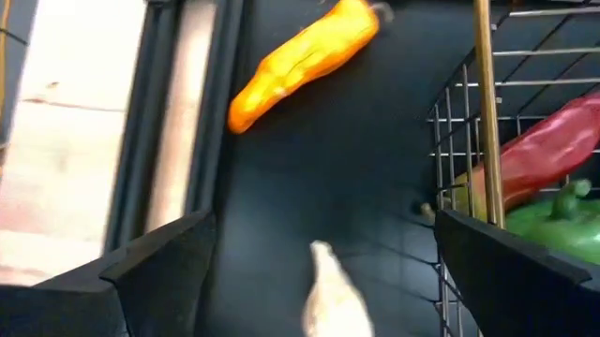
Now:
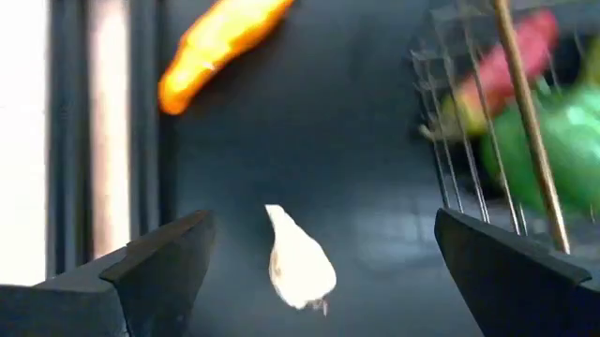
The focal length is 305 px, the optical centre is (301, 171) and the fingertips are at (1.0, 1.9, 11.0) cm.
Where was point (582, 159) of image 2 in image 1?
out of view
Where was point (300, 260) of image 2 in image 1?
[339, 312]
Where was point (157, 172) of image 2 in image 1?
[214, 184]
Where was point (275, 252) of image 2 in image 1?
[314, 294]
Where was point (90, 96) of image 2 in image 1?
[167, 102]
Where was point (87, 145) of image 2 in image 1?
[155, 149]
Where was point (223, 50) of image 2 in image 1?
[296, 77]
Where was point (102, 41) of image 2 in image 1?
[188, 49]
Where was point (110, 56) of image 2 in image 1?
[191, 66]
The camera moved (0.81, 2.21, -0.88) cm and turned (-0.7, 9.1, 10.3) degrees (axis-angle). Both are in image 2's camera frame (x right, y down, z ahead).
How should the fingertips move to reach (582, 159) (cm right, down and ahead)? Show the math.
Match in image 1: out of view, so can't triangulate
Depth ≈ 17.0 cm
Right of the camera ≈ 15.9 cm
Down from the camera ≈ -0.7 cm
From the fingertips = (right, down, depth) - fingertips = (15.9, -0.7, 17.0) - (1.0, 1.9, 11.0) = (14.9, -2.6, 6.0) cm
Between the fingers? no
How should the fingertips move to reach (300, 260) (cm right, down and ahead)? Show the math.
Match in image 1: (339, 312)
Lens distortion: small
Corrected for the turn = (339, 312) rotated by (0.7, -9.1, -10.3) degrees = (314, 301)
Disparity in y = 301 - 260 = 41 px
Pixels from centre = 301 - 171 = 130 px
Depth = (focal length × move down - pixels from centre × move ahead) / disparity = (305 × 2.21 - 130 × (-0.88)) / 41 = (674.05 - (-114.4)) / 41 = 788.45 / 41 = 19.2 cm
Right of the camera = (x - centre x) × depth / focal length = (300 - 301) × 19.2 / 305 = -0.1 cm
Down from the camera = (y - centre y) × depth / focal length = (260 - 171) × 19.2 / 305 = 5.6 cm
From the fingertips = (right, down, depth) - fingertips = (-0.1, 5.6, 19.2) - (1.0, 1.9, 11.0) = (-1.1, 3.7, 8.2) cm
Between the fingers? no
